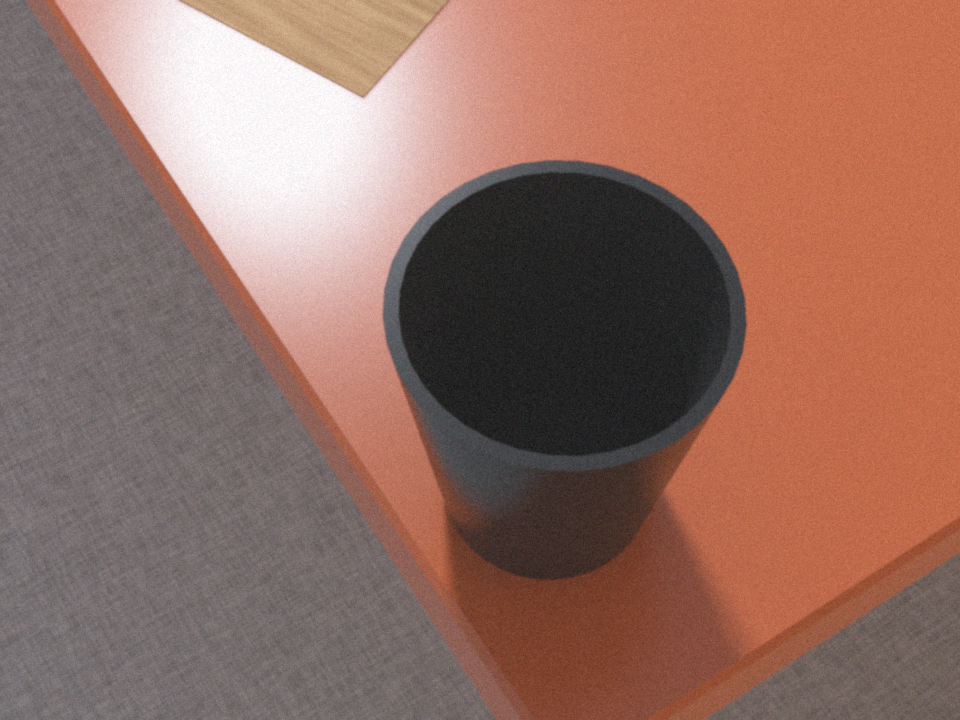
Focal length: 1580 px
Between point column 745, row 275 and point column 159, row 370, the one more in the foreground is point column 745, row 275.
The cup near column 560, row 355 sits 14.3 in from the camera.
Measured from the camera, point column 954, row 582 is 42.1 in away.
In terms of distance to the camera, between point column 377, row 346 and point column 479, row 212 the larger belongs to point column 377, row 346.
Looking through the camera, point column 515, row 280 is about 13.4 in away.
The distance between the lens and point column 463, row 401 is 14.1 in.
